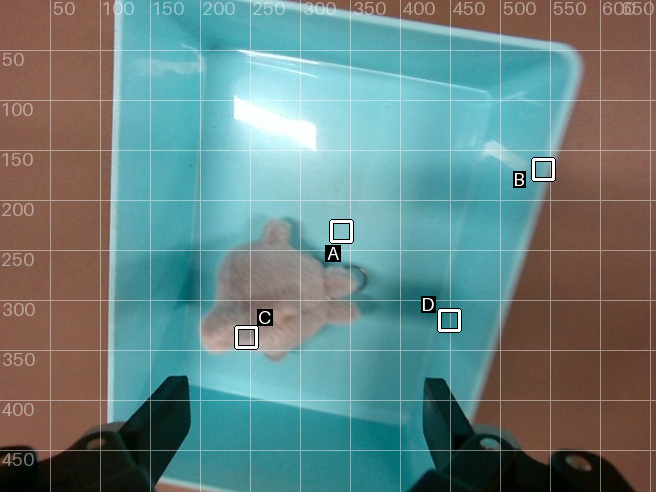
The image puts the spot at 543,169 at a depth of 0.214m.
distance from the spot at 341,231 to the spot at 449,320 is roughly 0.112m
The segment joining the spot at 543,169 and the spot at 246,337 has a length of 0.214m.
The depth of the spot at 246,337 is 0.279m.
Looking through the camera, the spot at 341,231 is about 0.330m away.
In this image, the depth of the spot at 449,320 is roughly 0.315m.
